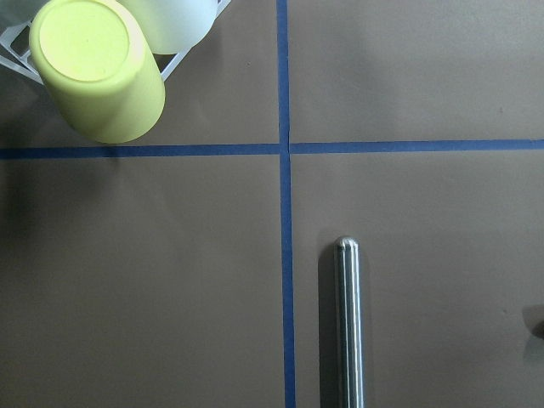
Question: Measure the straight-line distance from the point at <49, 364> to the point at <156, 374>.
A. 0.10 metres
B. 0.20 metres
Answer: A

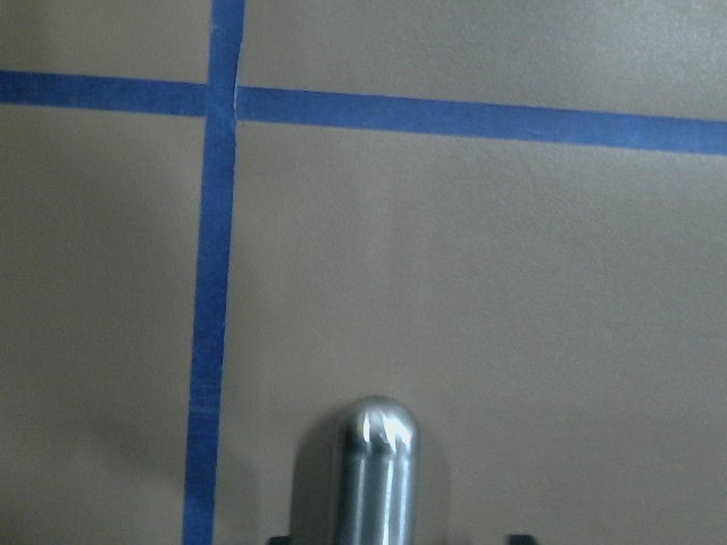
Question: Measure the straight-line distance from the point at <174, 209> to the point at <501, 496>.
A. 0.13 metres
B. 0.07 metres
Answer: A

